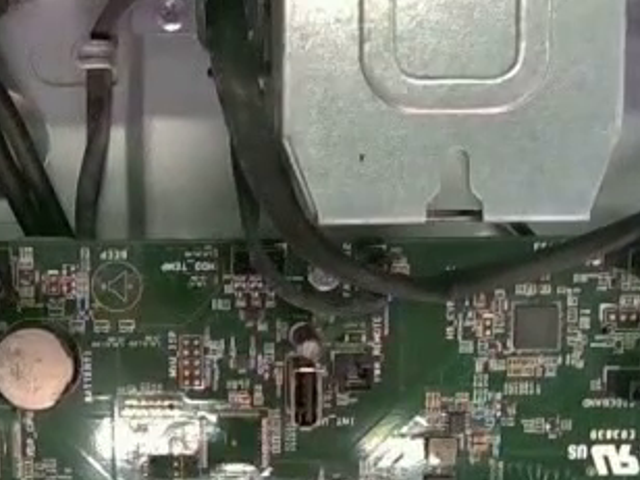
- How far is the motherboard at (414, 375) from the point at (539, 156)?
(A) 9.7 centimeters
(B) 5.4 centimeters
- (A)
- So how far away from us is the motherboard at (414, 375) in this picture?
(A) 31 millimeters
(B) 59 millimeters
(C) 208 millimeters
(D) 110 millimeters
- (C)
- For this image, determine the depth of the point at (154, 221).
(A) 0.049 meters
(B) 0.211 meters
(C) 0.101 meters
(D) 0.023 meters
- (B)
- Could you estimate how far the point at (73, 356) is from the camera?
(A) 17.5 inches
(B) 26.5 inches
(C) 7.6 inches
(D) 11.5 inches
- (C)
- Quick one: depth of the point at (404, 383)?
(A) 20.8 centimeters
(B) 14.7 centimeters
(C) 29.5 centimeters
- (A)
